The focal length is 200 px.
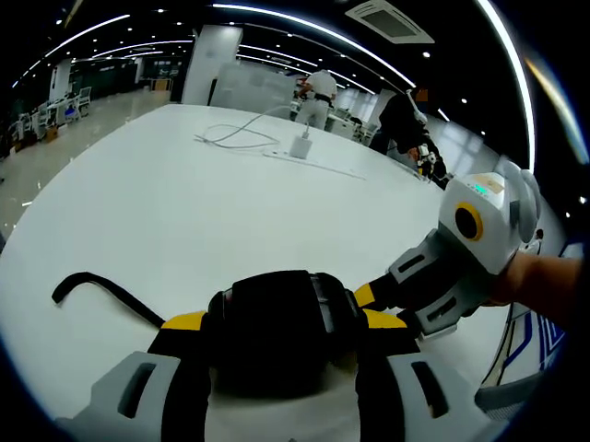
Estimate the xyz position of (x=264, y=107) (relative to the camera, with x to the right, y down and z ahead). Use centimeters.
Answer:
(-14.0, -63.0, 91.2)

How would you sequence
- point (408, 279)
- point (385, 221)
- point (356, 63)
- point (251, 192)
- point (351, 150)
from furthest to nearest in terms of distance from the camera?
point (356, 63) > point (351, 150) > point (385, 221) > point (251, 192) > point (408, 279)

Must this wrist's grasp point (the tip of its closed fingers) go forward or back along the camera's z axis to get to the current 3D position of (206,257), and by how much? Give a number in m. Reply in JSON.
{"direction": "forward", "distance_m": 0.061}

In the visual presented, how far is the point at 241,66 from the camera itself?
0.748 m

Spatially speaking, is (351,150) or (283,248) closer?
(283,248)

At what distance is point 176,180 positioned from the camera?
10.05 inches

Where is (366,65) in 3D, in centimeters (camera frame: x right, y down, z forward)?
(197.5, -409.7, 351.1)

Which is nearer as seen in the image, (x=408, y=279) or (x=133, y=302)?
(x=133, y=302)

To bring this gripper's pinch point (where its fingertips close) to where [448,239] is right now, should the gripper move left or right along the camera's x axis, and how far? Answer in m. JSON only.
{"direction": "right", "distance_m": 0.130}

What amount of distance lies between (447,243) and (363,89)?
6.885 metres

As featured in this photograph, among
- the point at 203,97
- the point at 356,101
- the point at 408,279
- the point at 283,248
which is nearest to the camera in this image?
the point at 408,279

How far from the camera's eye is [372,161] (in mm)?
794

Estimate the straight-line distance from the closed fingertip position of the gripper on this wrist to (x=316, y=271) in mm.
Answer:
97

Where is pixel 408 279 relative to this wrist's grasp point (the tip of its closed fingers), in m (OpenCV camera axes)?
(0.096, -0.012, 0.021)

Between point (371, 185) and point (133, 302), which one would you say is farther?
point (371, 185)

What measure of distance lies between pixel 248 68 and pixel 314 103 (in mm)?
1832

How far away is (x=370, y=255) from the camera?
26.0 cm

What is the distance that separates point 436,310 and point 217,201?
26.9 cm

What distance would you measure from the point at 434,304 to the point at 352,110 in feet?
21.975

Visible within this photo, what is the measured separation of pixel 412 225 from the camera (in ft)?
1.322

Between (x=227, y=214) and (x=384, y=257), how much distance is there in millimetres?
232

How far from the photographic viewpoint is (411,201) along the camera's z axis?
55.7cm

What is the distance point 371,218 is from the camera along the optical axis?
0.346 metres

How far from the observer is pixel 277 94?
0.897 metres

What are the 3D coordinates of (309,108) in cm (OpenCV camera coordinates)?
(26.8, -161.9, 237.6)

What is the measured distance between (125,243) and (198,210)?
0.330ft

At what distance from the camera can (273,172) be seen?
36.3cm
